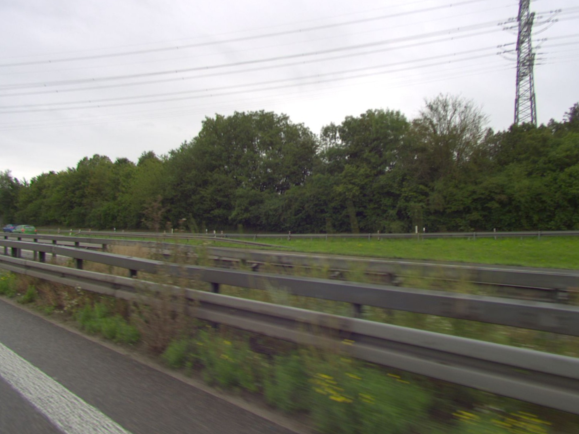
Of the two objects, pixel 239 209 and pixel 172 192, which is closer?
pixel 239 209

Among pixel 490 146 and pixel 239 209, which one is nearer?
pixel 490 146

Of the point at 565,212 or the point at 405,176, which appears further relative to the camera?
the point at 405,176

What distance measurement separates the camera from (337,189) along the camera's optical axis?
46.3m

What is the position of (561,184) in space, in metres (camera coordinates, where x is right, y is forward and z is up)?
(23.42, 35.07, 2.69)

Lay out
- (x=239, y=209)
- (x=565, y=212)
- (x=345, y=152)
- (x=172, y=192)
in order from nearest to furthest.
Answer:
(x=565, y=212)
(x=345, y=152)
(x=239, y=209)
(x=172, y=192)

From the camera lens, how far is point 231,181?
5605cm

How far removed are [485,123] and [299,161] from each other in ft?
79.0

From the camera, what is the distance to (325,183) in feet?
162

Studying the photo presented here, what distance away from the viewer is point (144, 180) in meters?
66.1

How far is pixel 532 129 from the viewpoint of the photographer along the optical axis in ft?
136

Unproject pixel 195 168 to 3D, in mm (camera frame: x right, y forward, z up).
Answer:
(-15566, 66660, 7830)

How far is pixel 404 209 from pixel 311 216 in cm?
1109

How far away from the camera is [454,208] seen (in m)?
39.6

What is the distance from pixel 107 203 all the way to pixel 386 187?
52.0 m

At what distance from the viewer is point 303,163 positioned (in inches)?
2183

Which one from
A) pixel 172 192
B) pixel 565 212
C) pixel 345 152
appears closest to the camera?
pixel 565 212

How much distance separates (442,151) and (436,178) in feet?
9.28

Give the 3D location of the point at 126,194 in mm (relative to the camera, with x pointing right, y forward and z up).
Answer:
(-29284, 71803, 3982)

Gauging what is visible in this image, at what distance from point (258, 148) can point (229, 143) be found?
5732 mm

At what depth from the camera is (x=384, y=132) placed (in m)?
44.1

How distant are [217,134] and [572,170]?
44916mm

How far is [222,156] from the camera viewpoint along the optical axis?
5944cm
